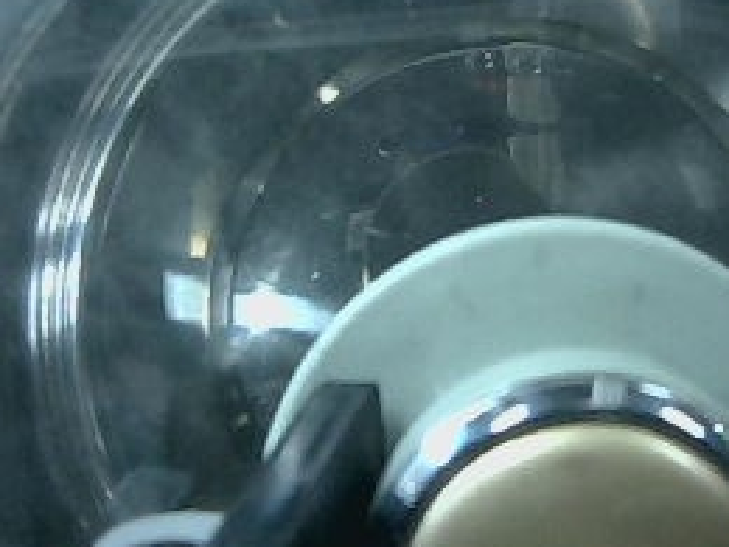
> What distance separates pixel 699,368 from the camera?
15.9 centimetres or so.
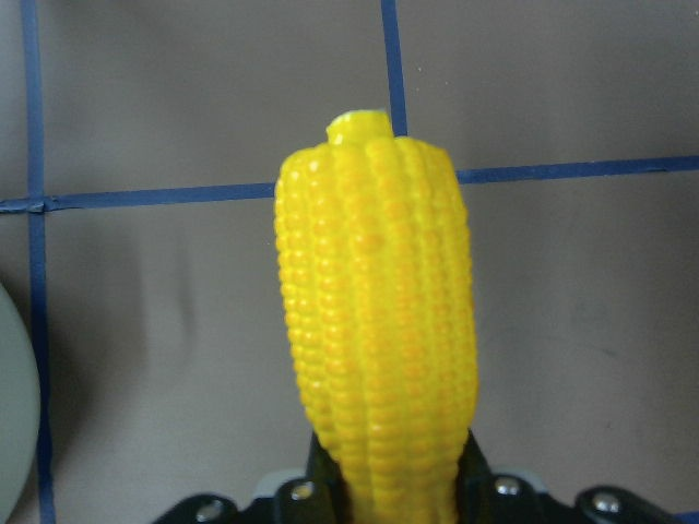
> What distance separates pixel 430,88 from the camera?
33.8 centimetres or so.
